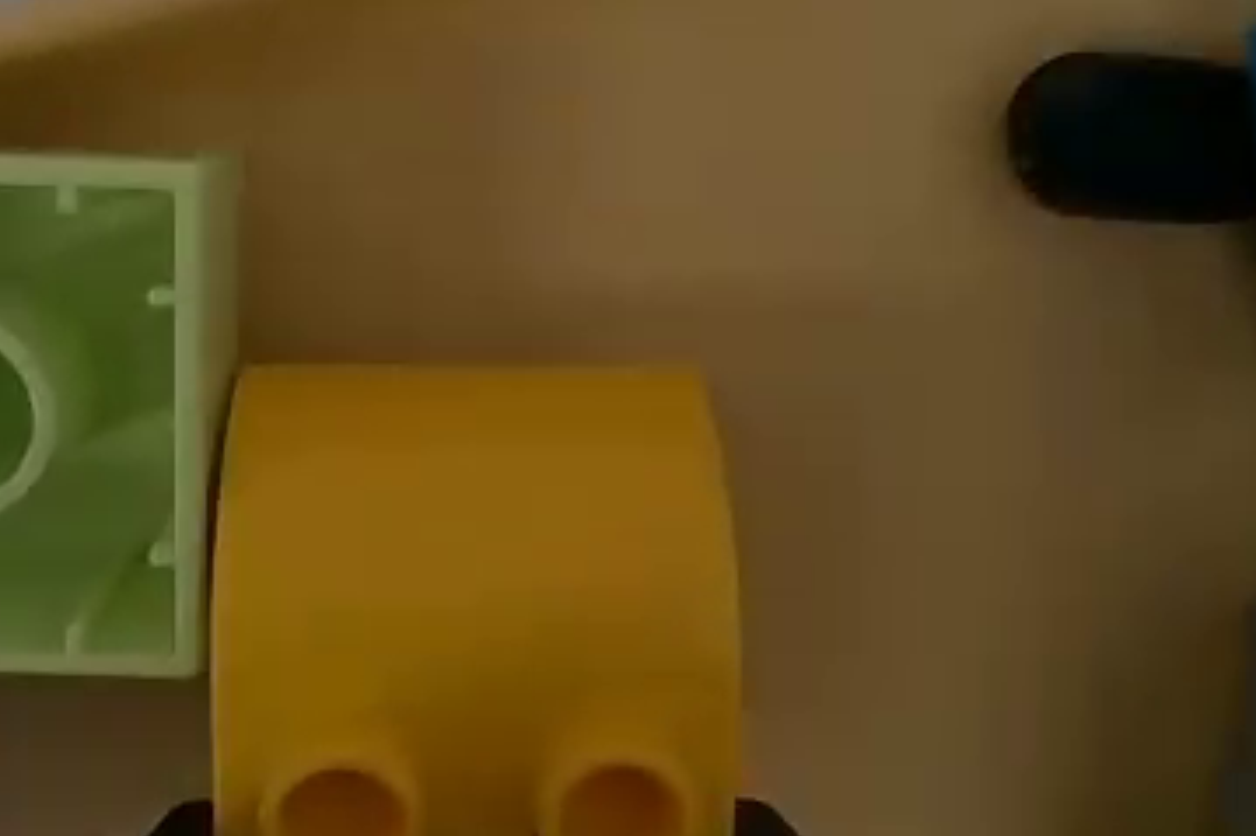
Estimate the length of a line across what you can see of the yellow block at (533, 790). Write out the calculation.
True span: about 3.0 cm
Endpoints: (218, 790), (732, 790)
Span in the image = 732 - 218 = 514 px
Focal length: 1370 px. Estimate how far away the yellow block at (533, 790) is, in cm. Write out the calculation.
Depth = focal length * true span / span in the image = 1370 * 3.0 / 514 = 8.0 cm
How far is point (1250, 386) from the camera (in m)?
0.107
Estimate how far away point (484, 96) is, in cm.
10.1
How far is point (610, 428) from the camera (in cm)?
8.8
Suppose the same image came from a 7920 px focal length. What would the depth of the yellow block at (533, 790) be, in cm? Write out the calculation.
Depth = focal length * true span / span in the image = 7920 * 3.0 / 514 = 46.2 cm
